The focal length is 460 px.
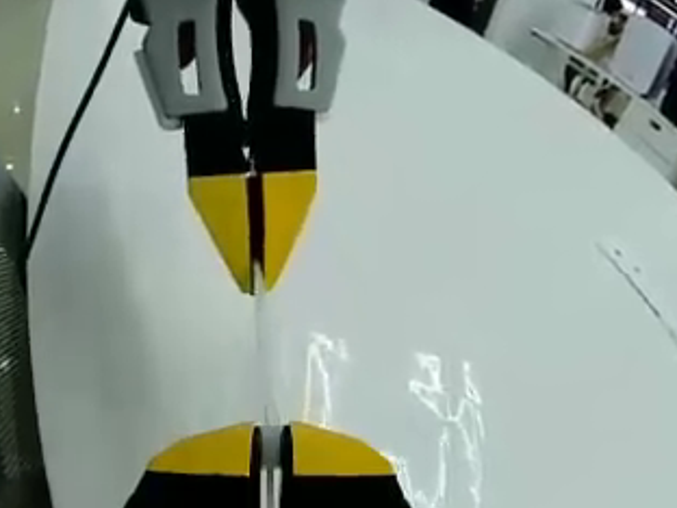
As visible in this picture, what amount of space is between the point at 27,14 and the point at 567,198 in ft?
11.037

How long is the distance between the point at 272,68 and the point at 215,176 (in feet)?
0.153

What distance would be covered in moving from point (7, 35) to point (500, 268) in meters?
2.980

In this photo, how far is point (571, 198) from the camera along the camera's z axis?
1.923 feet

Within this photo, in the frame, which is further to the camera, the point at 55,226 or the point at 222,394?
the point at 55,226

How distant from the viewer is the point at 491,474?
0.251 metres

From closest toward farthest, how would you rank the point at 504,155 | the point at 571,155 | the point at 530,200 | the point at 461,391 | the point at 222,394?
the point at 222,394
the point at 461,391
the point at 530,200
the point at 504,155
the point at 571,155

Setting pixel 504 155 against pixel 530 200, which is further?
pixel 504 155

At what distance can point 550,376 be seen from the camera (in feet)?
1.072

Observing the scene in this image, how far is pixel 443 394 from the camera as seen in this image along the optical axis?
285mm

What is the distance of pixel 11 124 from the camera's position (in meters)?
1.518

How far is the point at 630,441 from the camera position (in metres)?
0.300

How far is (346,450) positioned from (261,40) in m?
0.147

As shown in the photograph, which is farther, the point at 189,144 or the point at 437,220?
the point at 437,220

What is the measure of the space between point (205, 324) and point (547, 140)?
2.296ft

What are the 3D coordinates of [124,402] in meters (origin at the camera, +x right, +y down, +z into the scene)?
(-0.105, 0.079, 0.209)

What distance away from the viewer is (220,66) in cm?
15.2

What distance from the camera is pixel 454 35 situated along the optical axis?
1.164 metres

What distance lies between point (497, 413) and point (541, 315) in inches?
4.89

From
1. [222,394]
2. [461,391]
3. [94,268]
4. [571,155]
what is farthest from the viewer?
[571,155]

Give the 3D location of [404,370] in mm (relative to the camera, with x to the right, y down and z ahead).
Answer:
(44, 75, 289)

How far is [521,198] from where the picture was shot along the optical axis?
20.71 inches

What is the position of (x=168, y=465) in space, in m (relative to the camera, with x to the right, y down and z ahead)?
(-0.032, 0.044, 0.081)
